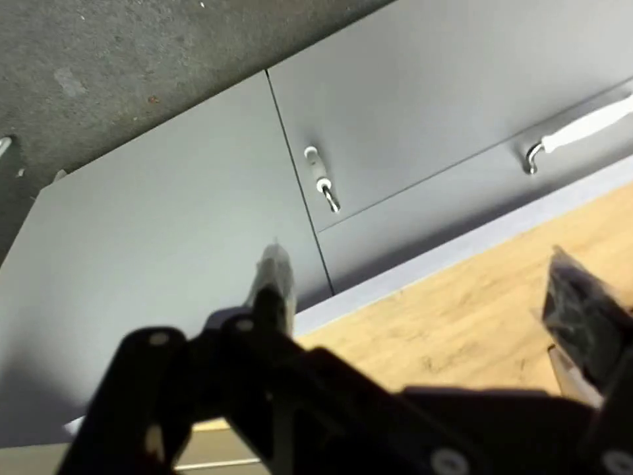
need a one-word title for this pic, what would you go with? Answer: Cabinetry
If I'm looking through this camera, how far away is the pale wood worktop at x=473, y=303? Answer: 478 millimetres
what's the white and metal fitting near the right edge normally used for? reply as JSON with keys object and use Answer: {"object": "handle", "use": "pulling the drawer open"}
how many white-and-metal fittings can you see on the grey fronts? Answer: There are two on the grey fronts.
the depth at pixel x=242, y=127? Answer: 810 millimetres
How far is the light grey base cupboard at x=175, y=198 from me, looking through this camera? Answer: 741 millimetres
